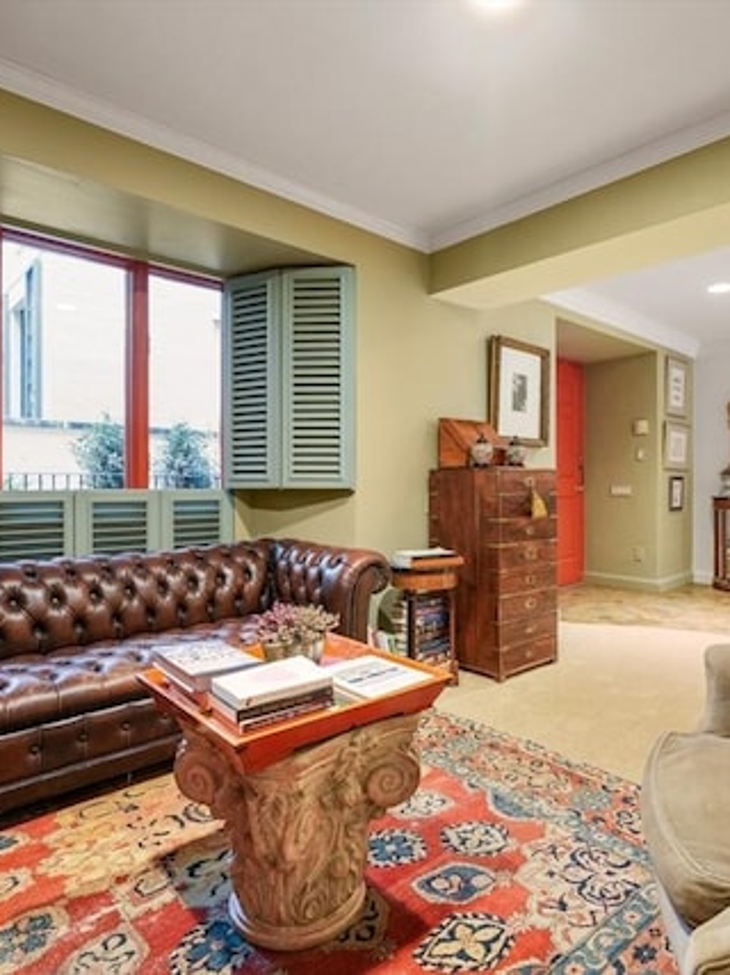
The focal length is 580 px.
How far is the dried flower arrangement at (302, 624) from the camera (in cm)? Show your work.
Edges: (256, 623), (339, 623)
Physical size ~ 24.7 cm
Apparent size = 339 - 256 = 83 px
Depth = focal length * physical size / apparent size = 580 * 24.7 / 83 = 172.6 cm
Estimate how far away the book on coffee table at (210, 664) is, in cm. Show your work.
Edges: (152, 658), (260, 661)
Physical size ~ 29.0 cm
Apparent size = sqrt((260 - 152)**2 + (661 - 658)**2) = 108 px
Depth = focal length * physical size / apparent size = 580 * 29.0 / 108 = 155.7 cm
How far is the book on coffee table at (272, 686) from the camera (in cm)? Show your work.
Edges: (212, 698), (329, 672)
Physical size ~ 28.0 cm
Apparent size = sqrt((329 - 212)**2 + (698 - 672)**2) = 120 px
Depth = focal length * physical size / apparent size = 580 * 28.0 / 120 = 135.3 cm
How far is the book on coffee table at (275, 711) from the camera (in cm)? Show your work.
Edges: (218, 710), (334, 699)
Physical size ~ 26.5 cm
Apparent size = sqrt((334 - 218)**2 + (710 - 699)**2) = 117 px
Depth = focal length * physical size / apparent size = 580 * 26.5 / 117 = 131.4 cm
